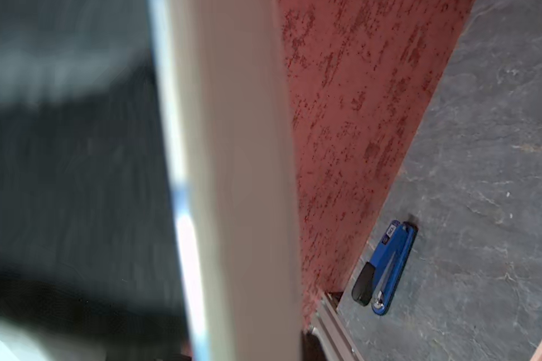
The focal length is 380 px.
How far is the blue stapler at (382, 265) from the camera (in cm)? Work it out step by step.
True size ≈ 14.3 cm
Edge pixels: (367, 304), (400, 222)
Size in the image = √((400 - 367)² + (304 - 222)²) = 88 px
Distance = focal length × true size / size in the image = 380 × 14.3 / 88 = 61.8 cm
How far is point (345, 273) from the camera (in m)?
0.842
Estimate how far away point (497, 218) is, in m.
0.522
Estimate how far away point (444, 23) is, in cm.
77.8
